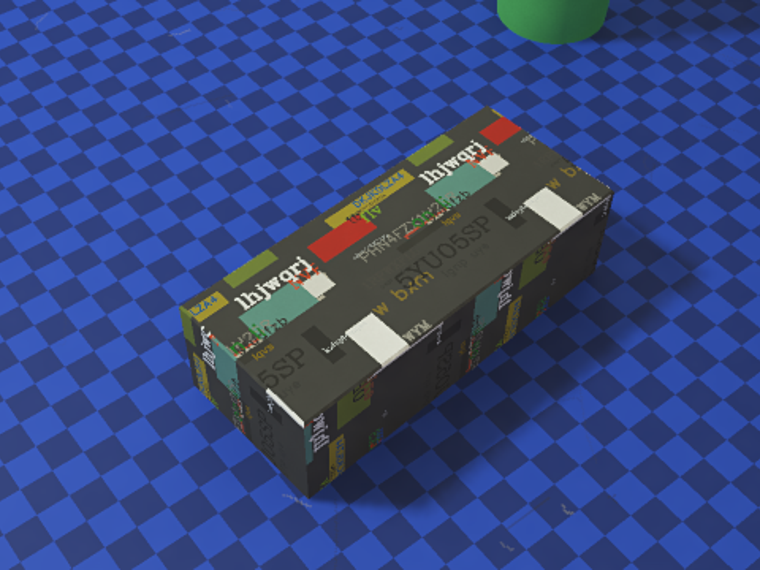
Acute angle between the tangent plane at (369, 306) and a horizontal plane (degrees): 0
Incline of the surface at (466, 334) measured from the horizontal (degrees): 90
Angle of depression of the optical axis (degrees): 50
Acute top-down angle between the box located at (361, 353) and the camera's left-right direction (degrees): 43
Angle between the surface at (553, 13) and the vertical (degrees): 3
